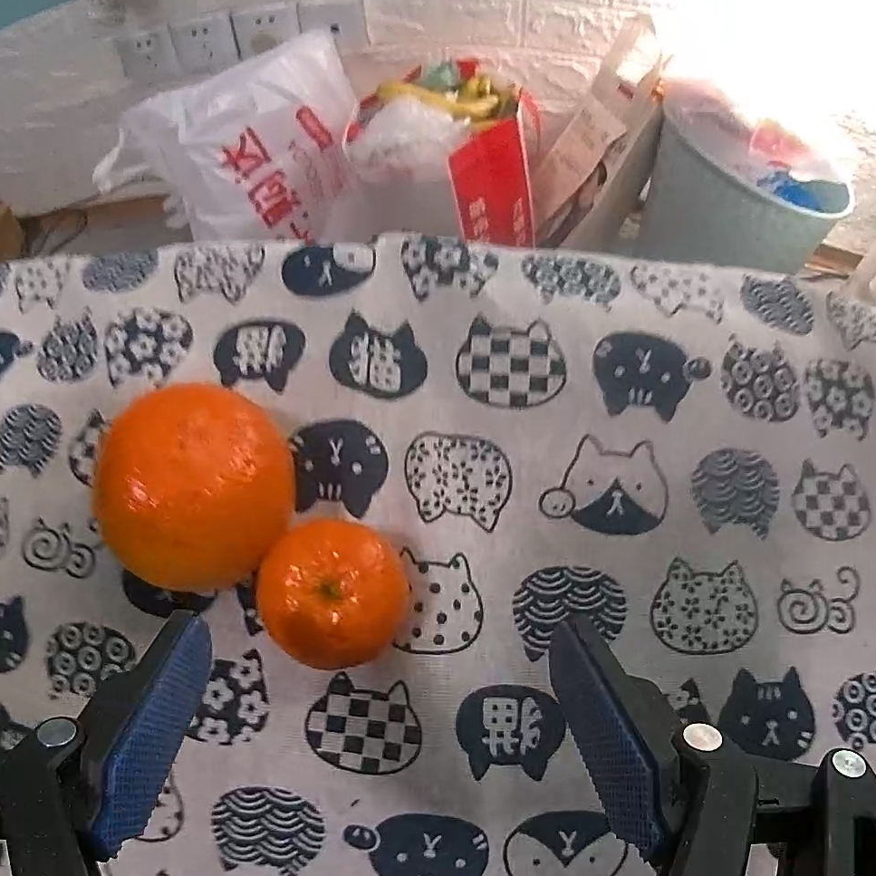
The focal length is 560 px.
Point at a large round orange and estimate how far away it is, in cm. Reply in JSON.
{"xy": [192, 472], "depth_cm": 15.7}
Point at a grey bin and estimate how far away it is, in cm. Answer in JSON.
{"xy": [700, 215], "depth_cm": 46.9}
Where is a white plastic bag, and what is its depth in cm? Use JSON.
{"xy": [247, 145], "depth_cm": 53.9}
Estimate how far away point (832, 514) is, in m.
0.173
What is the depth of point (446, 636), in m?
0.182
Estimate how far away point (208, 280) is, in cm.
22.8
